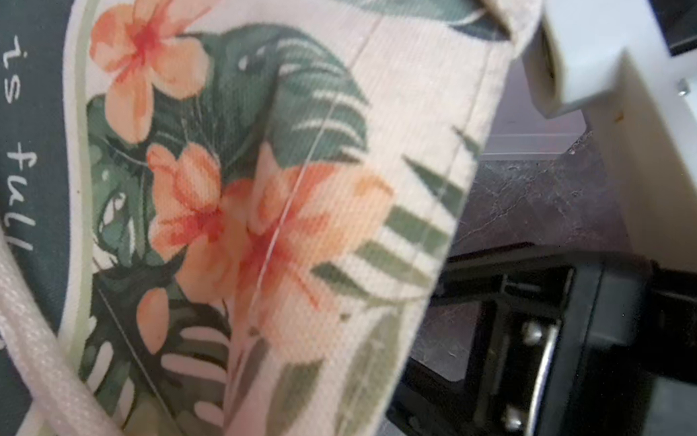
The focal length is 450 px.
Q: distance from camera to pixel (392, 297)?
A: around 8.3 centimeters
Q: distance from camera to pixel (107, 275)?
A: around 12.2 centimeters
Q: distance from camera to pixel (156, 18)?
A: around 12.8 centimeters
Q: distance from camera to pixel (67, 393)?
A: around 11.4 centimeters
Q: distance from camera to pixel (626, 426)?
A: around 11.2 centimeters
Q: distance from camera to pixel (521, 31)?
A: around 10.1 centimeters
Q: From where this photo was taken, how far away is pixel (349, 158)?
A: around 8.8 centimeters
